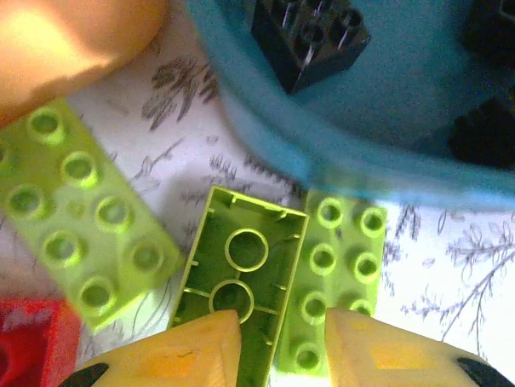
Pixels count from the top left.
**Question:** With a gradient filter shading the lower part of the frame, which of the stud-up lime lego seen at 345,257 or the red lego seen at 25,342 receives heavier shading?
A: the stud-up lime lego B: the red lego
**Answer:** B: the red lego

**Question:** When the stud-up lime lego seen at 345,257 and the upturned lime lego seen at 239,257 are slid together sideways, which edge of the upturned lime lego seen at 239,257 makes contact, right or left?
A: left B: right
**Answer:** B: right

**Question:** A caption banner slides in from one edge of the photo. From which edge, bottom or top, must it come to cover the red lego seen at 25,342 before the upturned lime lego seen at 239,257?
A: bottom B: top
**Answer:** A: bottom

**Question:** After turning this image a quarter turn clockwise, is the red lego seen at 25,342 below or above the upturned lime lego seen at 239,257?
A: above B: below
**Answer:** A: above

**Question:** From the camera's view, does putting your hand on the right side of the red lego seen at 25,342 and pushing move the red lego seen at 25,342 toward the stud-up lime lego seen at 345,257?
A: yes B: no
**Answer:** B: no

